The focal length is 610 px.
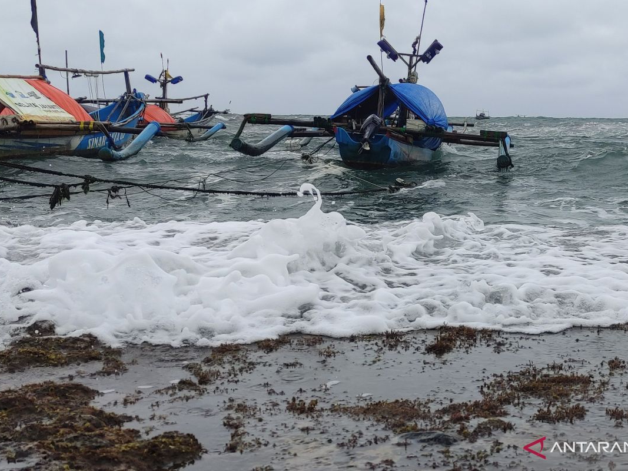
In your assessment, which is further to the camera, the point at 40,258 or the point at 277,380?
the point at 40,258

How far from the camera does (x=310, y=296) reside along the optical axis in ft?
19.4

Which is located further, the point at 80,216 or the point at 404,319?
the point at 80,216

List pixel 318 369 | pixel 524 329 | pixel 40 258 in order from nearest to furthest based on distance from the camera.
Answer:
pixel 318 369
pixel 524 329
pixel 40 258

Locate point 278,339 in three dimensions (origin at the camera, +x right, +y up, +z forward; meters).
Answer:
(-0.29, -0.84, 4.92)

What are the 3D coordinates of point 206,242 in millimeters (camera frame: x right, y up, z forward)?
(-1568, -98, 8923)

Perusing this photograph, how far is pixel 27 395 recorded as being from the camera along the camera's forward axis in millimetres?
3646

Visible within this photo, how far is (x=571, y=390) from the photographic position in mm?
3740

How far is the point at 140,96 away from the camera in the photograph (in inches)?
1052

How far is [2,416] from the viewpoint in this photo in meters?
3.34

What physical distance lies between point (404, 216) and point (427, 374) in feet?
25.5

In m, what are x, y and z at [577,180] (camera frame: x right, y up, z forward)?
(7.45, 1.55, 17.26)

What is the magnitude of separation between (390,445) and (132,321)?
283 cm

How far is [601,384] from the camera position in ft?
12.6

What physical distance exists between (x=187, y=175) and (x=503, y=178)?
9630 millimetres

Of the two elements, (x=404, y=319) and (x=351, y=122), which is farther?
(x=351, y=122)

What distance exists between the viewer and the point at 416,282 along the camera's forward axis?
6713 mm

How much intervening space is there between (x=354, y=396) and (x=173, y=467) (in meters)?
1.25

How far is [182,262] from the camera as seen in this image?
643cm

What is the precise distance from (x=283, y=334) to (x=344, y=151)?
1364 centimetres

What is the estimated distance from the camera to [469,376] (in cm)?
406

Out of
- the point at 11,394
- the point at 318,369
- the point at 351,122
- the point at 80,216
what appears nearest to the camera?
the point at 11,394

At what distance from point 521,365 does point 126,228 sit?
7589mm
